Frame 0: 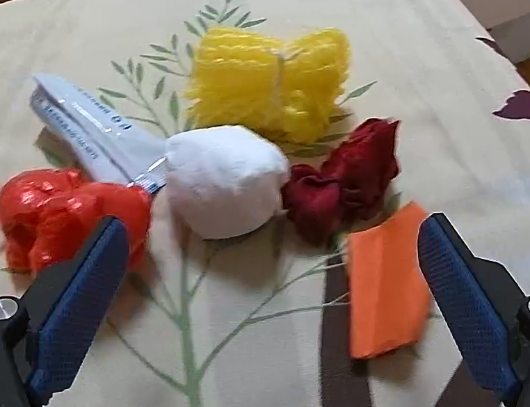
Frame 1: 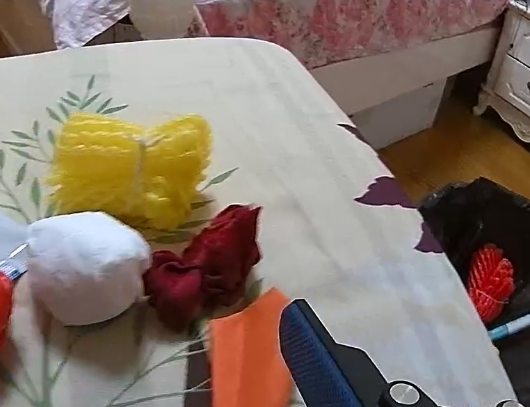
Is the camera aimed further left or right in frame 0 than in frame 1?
Left.

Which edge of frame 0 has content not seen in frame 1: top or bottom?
Bottom.

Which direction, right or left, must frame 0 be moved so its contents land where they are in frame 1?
Left.

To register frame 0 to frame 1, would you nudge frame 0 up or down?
Down.

